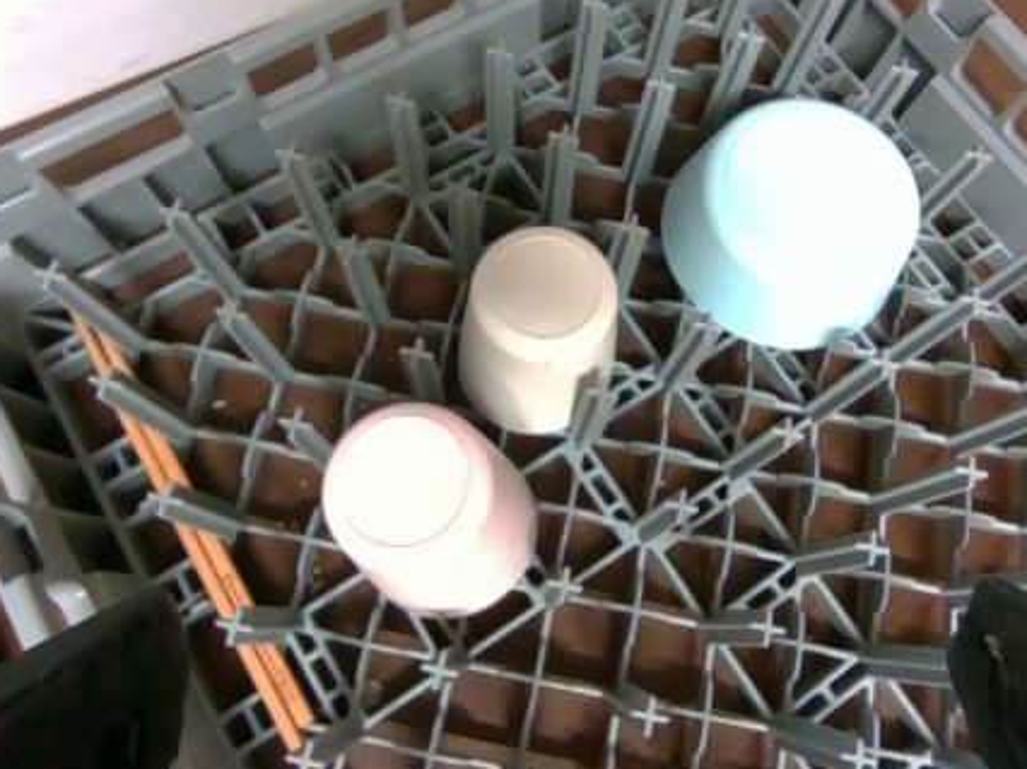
### Between the light-blue bowl at pixel (791, 198) and the pink cup at pixel (427, 495), which one is actually smaller?
pink cup

### Pretend the robot grabs the light-blue bowl at pixel (791, 198) and brings it to the white cup at pixel (541, 319). Does the gripper carry it left or right in the frame?
left

### Which way along the image's horizontal axis does the pink cup at pixel (427, 495) need to go to meet the light-blue bowl at pixel (791, 198)? Reply with left or right.
right

### The white cup at pixel (541, 319) narrower than 0.03 meters? Return a boolean.
False

### The direction from the light-blue bowl at pixel (791, 198) to the pink cup at pixel (427, 495) in the image: down or up?
down

